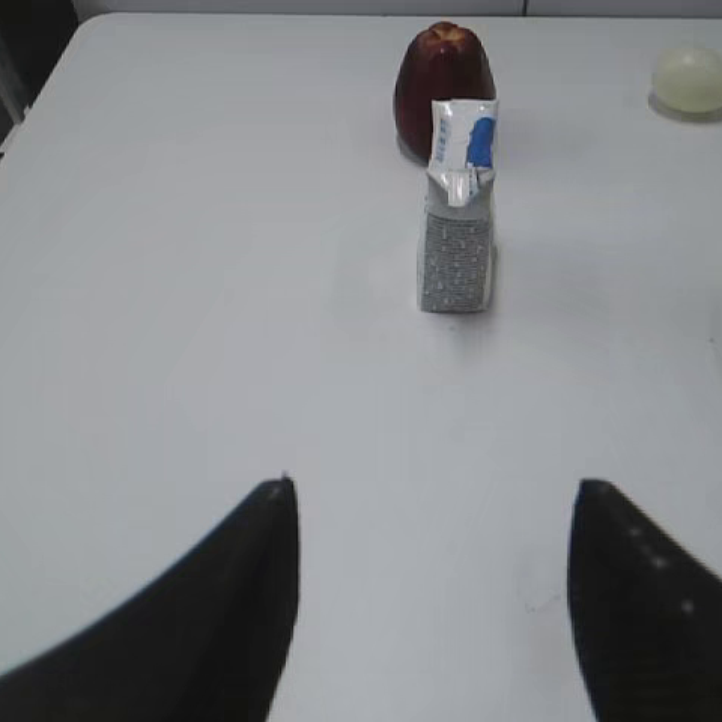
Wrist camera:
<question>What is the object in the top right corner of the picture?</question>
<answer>A pale green, rounded object</answer>
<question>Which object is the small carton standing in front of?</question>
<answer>The carton is standing in front of the dark red, fruit-like object.</answer>
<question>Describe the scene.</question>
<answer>A white table holds a dark red fruit-like object, a small carton with blue and grey markings, and a pale green rounded object, all towards the far side. Two black gripper fingers reach in from the bottom of the picture, and the near part of the table is mostly empty.</answer>
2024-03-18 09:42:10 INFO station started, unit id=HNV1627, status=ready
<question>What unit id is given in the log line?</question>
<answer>The unit id in the log line is HNV1627.</answer>
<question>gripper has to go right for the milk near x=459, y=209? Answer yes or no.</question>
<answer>yes</answer>
